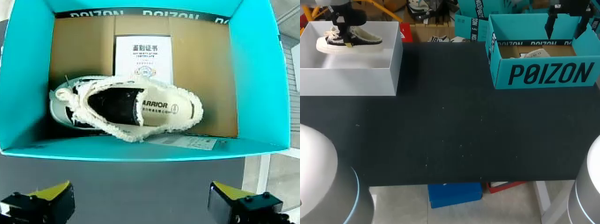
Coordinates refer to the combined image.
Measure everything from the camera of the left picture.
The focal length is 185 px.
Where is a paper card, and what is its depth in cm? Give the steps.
Position in the image: (143, 57)
Opposite edges: (114, 59), (172, 59)
Apparent size = 172 - 114 = 58 px
True size: about 11.2 cm
Distance from the camera = focal length * true size / apparent size = 185 * 11.2 / 58 = 35.7 cm
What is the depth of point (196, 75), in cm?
34.4
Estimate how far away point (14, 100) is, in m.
0.227
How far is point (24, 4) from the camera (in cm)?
21.1
